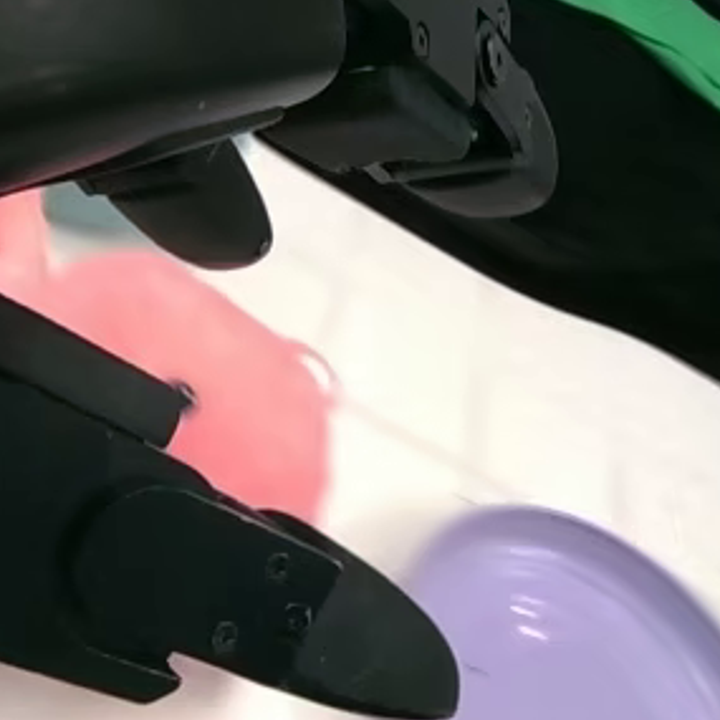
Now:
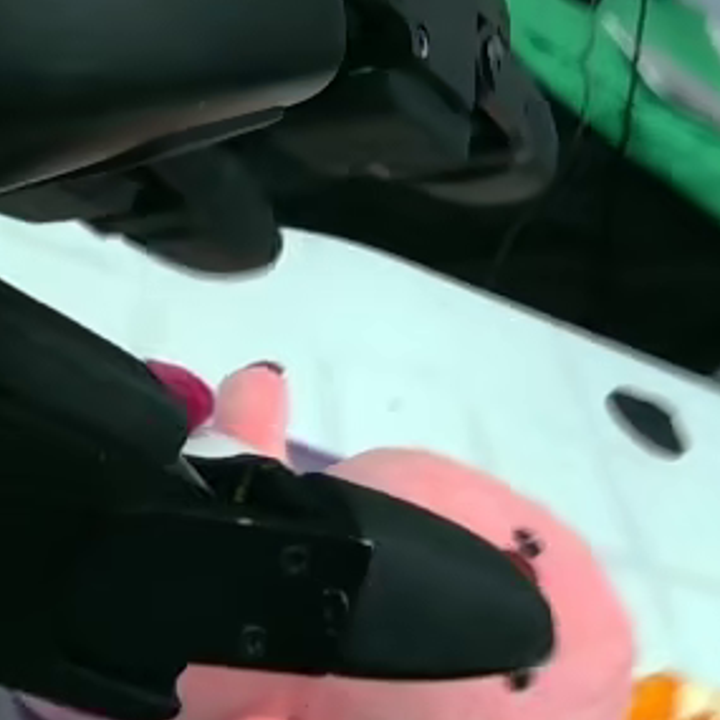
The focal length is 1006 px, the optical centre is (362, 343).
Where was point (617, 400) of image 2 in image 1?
out of view
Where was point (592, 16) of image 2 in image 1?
out of view
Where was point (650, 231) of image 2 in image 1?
out of view
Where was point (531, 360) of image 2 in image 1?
out of view
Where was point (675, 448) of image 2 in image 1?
out of view
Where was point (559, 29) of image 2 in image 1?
out of view
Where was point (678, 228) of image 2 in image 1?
out of view
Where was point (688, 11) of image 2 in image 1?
out of view
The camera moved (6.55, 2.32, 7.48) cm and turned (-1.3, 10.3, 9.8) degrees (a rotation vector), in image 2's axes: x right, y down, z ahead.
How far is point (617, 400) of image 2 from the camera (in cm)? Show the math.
In image 1: out of view, so can't triangulate
Estimated depth ~ 64.7 cm
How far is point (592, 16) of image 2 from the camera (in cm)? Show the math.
In image 1: out of view, so can't triangulate
Estimated depth ~ 106.4 cm
